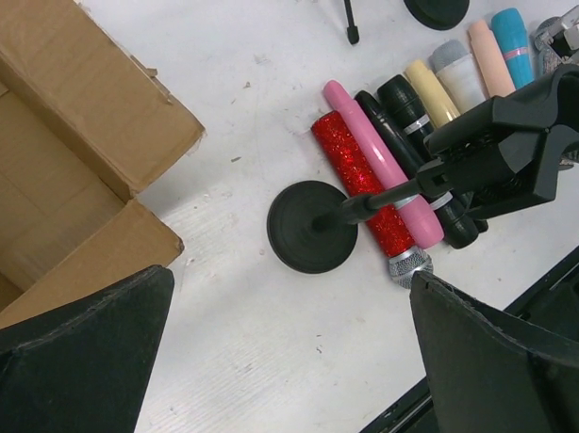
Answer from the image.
Where does the round-based stand at x=312, y=249 sit, left or right, with respect to the gripper? Tell me briefly.
Answer:
Right for the round-based stand at x=312, y=249.
Question for the scene: gripper goes 11 cm ahead in its facing direction — is the glitter mic at x=409, y=259 still beyond it?
Answer:
Yes
In this image, how far are the gripper's fingertips from the cardboard box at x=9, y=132, in cm? Answer in a sentence.
Answer:
The gap is 38.9 cm.
Exercise: find the lateral displacement from the fingertips to the glitter mic at x=409, y=259. Report lengths in cm. Answer in a sentence.
Answer:
That's 12.6 cm to the right.
Quick check: fingertips to the round-based stand at x=312, y=249, along the approach axis, how far, in cm? Tell me briefly.
Answer:
About 20.0 cm, forward only.
